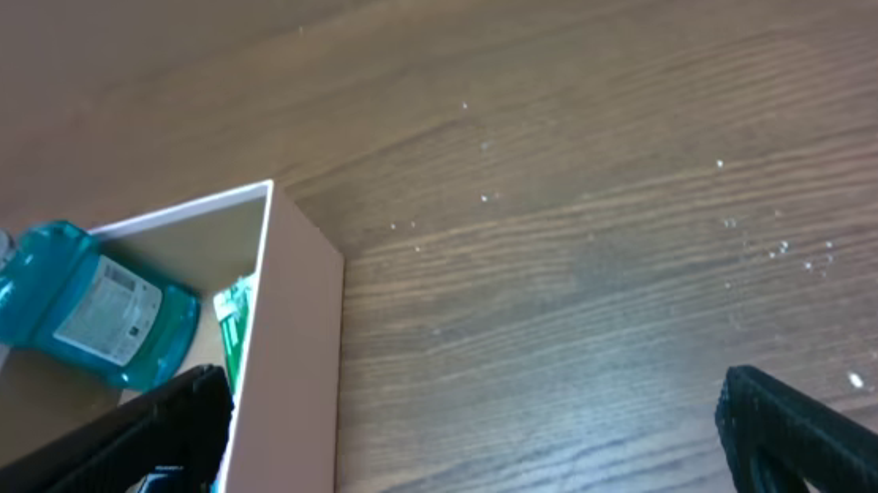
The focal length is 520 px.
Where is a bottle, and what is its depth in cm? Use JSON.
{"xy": [71, 302], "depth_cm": 31.5}
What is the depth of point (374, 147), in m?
0.47
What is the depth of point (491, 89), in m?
0.47
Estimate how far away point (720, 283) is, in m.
0.31
